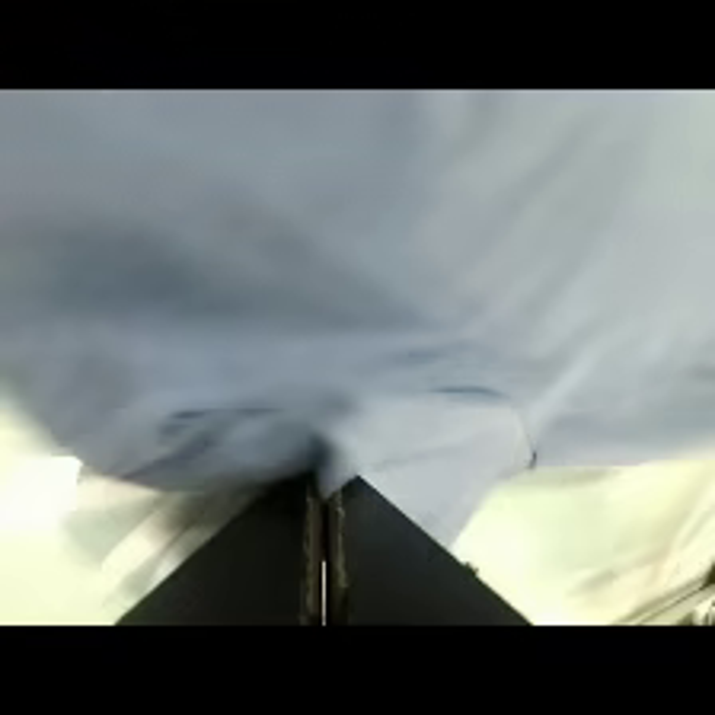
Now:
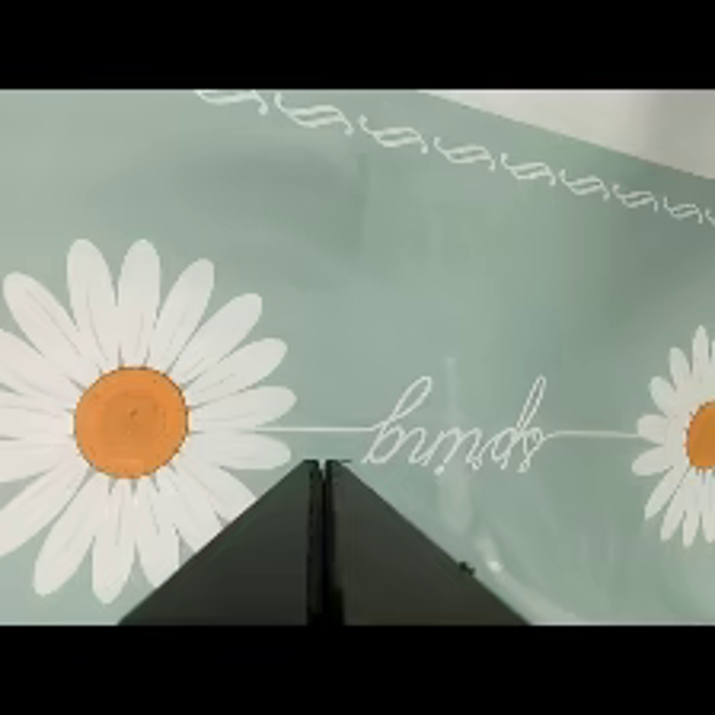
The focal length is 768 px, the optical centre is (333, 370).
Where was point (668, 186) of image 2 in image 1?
out of view
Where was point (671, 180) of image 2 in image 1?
out of view
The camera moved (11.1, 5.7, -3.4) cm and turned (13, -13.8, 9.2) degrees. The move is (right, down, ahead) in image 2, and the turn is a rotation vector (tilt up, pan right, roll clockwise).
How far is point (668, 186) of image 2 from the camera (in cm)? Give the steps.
In image 1: out of view, so can't triangulate
Estimated depth ≈ 36.9 cm
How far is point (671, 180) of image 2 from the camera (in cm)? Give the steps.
In image 1: out of view, so can't triangulate
Estimated depth ≈ 36.9 cm
